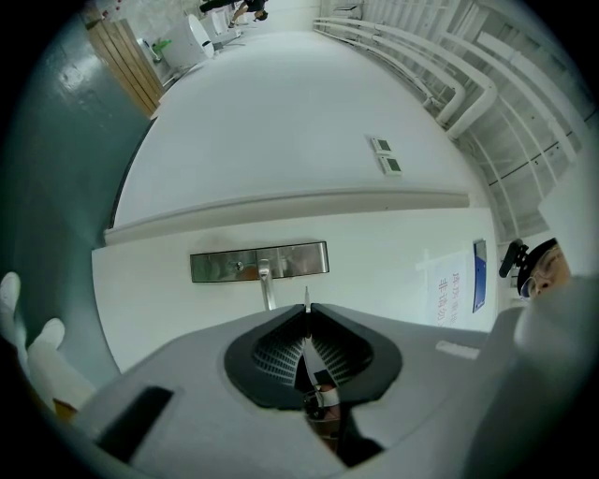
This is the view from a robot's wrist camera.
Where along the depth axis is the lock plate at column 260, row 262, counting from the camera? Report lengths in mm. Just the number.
289
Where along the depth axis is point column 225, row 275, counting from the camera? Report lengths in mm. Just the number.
288
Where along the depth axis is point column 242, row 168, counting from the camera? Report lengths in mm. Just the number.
464
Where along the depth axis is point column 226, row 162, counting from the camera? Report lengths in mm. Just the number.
470
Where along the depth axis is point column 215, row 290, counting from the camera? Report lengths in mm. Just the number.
287
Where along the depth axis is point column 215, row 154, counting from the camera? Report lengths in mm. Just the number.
479
